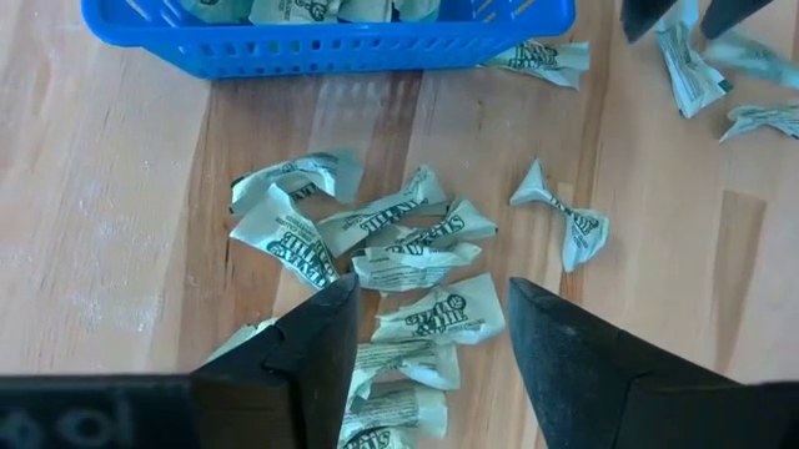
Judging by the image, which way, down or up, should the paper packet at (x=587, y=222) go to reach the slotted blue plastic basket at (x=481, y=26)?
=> up
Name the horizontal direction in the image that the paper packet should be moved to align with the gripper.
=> left
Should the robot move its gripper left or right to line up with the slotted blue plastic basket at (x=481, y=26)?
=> right
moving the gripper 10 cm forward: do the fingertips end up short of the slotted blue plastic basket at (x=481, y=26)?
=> no
